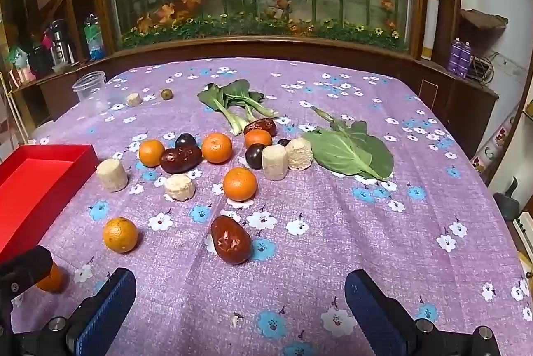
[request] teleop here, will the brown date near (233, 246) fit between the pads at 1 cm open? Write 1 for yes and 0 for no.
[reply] 0
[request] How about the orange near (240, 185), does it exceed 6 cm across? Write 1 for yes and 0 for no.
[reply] 0
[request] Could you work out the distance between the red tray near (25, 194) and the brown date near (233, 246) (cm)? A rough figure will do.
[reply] 35
